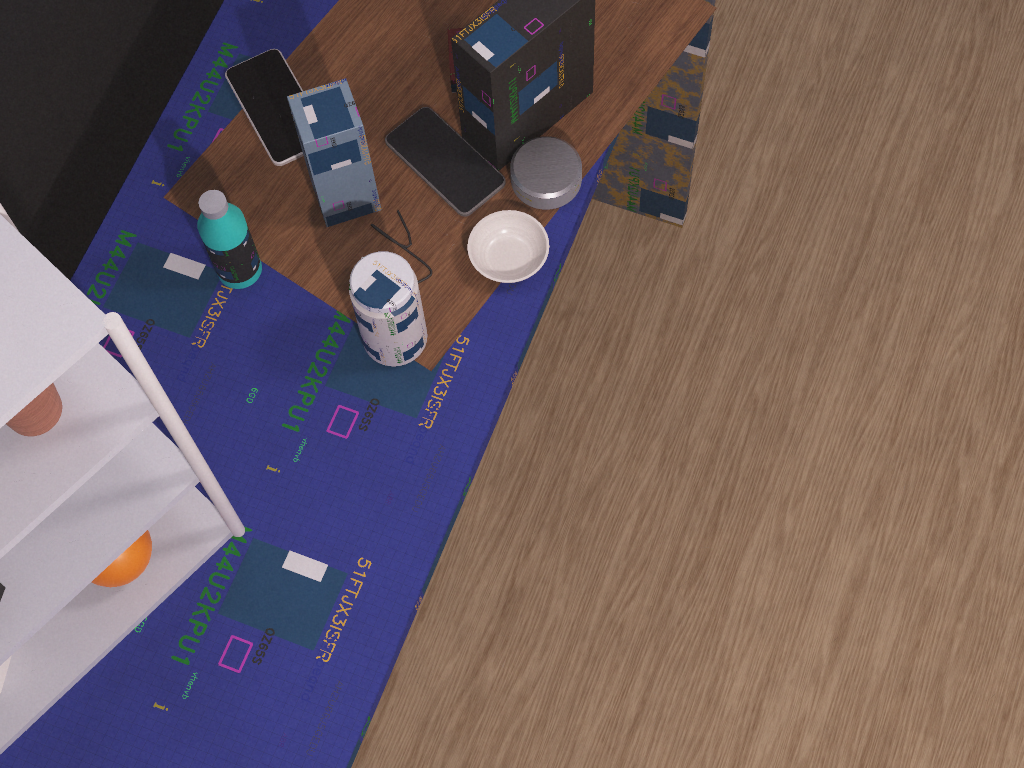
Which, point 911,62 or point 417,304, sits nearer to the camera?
point 417,304

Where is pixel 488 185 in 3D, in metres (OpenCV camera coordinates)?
(-0.028, -0.237, 1.942)

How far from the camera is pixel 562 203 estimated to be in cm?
192.7

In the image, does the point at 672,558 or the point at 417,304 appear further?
the point at 672,558

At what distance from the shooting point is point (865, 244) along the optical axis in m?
2.946

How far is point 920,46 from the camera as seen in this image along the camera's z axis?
10.200ft

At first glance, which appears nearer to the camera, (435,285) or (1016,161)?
(435,285)

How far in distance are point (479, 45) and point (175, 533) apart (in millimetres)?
630

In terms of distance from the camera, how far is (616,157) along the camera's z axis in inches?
111.66

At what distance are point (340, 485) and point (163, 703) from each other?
0.300 meters

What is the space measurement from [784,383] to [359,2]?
113.8 cm

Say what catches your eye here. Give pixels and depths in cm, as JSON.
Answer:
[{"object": "box", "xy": [522, 71], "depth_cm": 181.9}]

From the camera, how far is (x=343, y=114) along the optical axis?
5.825ft

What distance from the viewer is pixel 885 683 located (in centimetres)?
263.3

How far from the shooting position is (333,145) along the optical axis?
5.856 ft

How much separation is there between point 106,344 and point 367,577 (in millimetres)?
422

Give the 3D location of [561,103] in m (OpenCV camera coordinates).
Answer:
(0.060, -0.337, 1.954)

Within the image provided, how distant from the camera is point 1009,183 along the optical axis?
9.797ft
